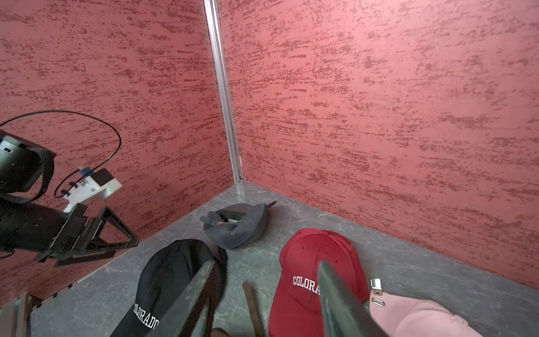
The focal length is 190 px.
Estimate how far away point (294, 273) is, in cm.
39.7
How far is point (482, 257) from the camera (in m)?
0.431
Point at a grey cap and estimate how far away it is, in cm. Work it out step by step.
Pixel: (229, 234)
Edge pixels: (206, 234), (267, 216)
Size in pixels = √((267 - 206)² + (234 - 216)²) = 64 px
True size ≈ 16.9 cm
Depth = focal length · true size / size in pixels = 190 · 16.9 / 64 = 50.2 cm
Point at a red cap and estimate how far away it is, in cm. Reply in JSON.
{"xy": [313, 246], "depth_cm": 40.1}
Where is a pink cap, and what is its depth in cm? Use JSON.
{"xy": [407, 317], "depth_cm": 30.3}
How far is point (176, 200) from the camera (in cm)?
76.3
